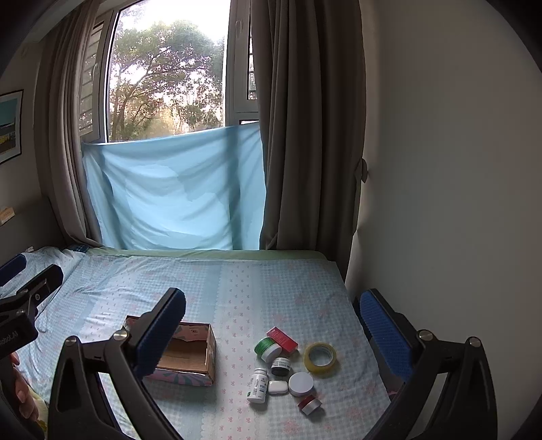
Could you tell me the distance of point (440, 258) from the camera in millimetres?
451

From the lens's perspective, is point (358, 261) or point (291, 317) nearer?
point (291, 317)

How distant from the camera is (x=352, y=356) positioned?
0.538m

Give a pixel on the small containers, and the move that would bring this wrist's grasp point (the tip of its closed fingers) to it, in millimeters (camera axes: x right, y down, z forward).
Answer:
[288,369], offset (47, 356, 364)

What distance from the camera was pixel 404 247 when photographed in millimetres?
629

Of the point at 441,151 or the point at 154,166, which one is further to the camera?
the point at 154,166

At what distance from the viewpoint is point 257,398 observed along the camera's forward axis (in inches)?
16.06

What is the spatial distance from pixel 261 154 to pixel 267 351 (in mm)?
941

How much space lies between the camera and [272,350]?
1.737 feet

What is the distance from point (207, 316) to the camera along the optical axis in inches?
27.46

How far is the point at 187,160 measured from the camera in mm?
1051

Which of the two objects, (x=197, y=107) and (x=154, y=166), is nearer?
(x=197, y=107)

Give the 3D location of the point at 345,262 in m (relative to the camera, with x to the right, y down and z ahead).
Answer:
(0.407, 0.172, 1.080)

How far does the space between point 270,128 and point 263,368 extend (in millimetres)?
904

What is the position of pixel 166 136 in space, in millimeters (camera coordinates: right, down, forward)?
(-616, -557, 1013)

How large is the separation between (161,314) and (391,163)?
0.858 metres

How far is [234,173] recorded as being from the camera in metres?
1.112

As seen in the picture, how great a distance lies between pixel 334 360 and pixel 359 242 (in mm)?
638
